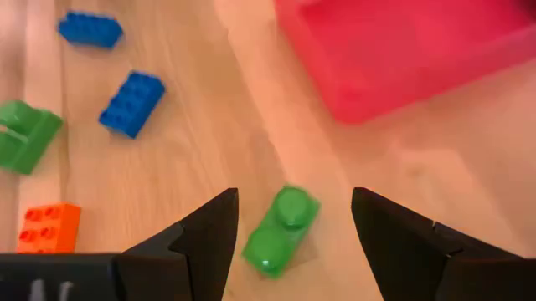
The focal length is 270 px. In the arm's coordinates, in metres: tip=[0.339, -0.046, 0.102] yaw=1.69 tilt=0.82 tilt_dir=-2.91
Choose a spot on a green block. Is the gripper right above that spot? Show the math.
Green block: pixel (280, 232)
Where the gripper would land: (298, 230)
Error right in the picture ≈ -0.012 m
Error up in the picture ≈ -0.001 m
Picture right, in the arm's axes = (cos(yaw), sin(yaw)) = (cos(1.69), sin(1.69)) = (-0.119, 0.993)
Picture up, in the arm's axes = (-sin(yaw), cos(yaw)) = (-0.993, -0.119)
Move = error right × picture right + error up × picture up = -0.012 × (-0.119, 0.993) + (-0.001) × (-0.993, -0.119) = (0.002, -0.012) m
Target = tip + move = (0.339, -0.046) + (0.002, -0.012) = (0.341, -0.058) m
Distance to move = √(0.002² + (-0.012)²) = 0.012 m
Lined up (within 0.02 m)? 0.012 < 0.02, so yes
